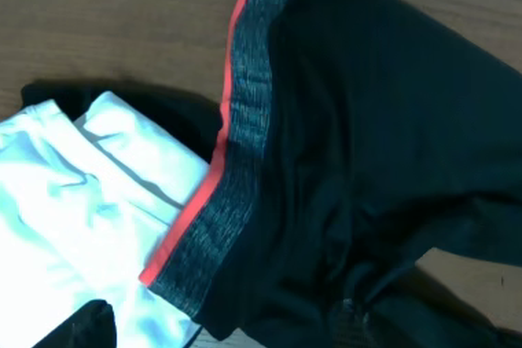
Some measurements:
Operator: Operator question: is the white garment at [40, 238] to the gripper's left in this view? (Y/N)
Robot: Y
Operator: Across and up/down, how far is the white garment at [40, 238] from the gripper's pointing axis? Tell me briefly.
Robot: The gripper should go 136 millimetres left and 121 millimetres down.
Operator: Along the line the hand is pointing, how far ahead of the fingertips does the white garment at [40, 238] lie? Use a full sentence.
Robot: The remaining forward travel before the fingers are even with the white garment at [40, 238] is 199 millimetres.
